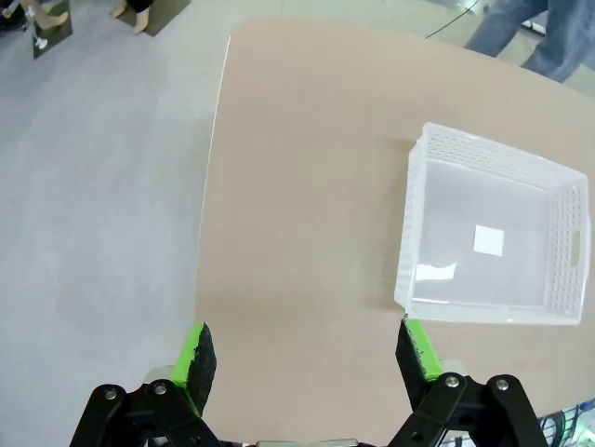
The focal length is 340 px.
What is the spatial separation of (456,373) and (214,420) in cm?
37.7

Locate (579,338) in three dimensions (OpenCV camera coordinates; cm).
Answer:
(48.3, 18.8, 40.5)

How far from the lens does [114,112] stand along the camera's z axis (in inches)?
49.19

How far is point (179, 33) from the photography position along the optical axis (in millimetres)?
1288

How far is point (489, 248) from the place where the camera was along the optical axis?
41.0cm

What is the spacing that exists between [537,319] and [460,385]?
1.144 ft

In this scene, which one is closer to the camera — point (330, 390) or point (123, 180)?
point (330, 390)

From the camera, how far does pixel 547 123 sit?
43.3 centimetres

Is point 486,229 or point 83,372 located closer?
point 486,229

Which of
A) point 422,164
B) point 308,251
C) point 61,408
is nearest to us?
point 422,164

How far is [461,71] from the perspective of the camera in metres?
0.432

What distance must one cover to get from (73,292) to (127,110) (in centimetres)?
80.5

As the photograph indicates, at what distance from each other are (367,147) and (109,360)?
1.309 m

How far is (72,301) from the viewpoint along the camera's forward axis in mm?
1175

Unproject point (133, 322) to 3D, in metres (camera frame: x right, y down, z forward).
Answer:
(-0.642, 0.370, 1.181)

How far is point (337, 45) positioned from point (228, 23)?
1156 millimetres

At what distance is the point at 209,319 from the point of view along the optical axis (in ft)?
1.278

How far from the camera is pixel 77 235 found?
1201 millimetres

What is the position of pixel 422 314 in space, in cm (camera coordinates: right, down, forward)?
(13.2, 9.0, 33.0)

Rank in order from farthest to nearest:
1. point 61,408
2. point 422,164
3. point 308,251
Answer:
1. point 61,408
2. point 308,251
3. point 422,164

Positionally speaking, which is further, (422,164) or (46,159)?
(46,159)

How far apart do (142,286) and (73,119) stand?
830mm

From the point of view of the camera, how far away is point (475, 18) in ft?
4.518
